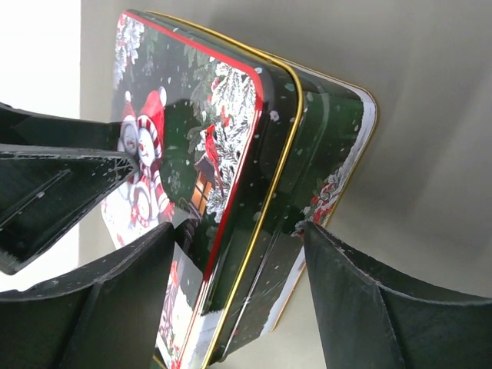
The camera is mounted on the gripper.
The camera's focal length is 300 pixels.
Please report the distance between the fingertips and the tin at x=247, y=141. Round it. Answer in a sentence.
The gap from the gripper tips to the tin at x=247, y=141 is around 6 cm.
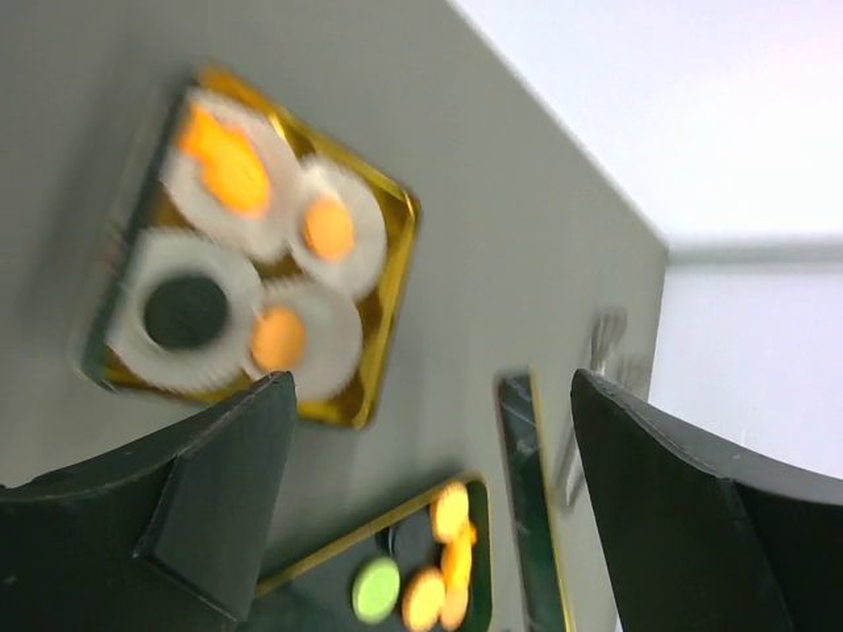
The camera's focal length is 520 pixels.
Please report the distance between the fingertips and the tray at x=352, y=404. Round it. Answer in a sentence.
The gap from the gripper tips to the tray at x=352, y=404 is around 22 cm.
